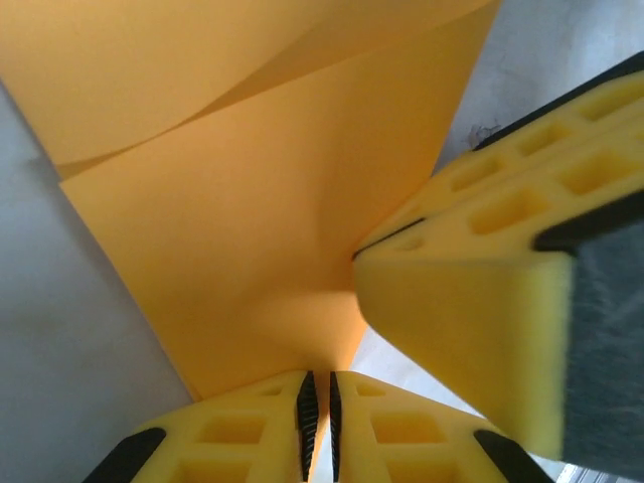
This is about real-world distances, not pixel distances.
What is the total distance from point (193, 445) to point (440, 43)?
9.0 centimetres

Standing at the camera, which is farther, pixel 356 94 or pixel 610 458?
pixel 356 94

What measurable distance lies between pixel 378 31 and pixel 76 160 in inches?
2.38

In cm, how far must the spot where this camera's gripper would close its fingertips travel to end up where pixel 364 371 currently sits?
1.6

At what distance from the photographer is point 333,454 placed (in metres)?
0.093

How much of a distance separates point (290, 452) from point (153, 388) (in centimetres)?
2.8

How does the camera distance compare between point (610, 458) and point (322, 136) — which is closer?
point (610, 458)

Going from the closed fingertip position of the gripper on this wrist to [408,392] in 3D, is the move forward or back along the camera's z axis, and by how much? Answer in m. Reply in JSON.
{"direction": "back", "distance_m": 0.017}

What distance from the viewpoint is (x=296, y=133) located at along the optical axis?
0.073m

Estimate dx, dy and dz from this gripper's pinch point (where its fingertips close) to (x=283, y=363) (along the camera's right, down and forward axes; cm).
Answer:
(-0.8, -0.9, -1.0)

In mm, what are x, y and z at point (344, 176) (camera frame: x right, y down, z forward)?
(6, -13, 78)

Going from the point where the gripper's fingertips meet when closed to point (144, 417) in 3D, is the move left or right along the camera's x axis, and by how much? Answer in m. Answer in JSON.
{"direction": "left", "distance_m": 0.032}

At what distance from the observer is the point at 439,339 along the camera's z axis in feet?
0.205

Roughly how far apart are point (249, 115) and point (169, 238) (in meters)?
0.025

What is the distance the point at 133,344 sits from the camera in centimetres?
6.9

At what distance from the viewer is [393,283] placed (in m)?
0.066

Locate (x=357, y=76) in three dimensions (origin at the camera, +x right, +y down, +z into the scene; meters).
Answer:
(0.008, -0.032, 0.076)

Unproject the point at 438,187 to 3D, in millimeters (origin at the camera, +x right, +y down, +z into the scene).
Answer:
(26, -12, 83)

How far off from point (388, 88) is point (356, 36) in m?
0.012

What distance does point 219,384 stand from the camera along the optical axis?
78 millimetres

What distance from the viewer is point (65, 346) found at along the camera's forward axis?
0.063m

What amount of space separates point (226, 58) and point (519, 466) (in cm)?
7.6

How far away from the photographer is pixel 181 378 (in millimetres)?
75

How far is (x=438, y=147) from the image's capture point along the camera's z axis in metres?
0.089
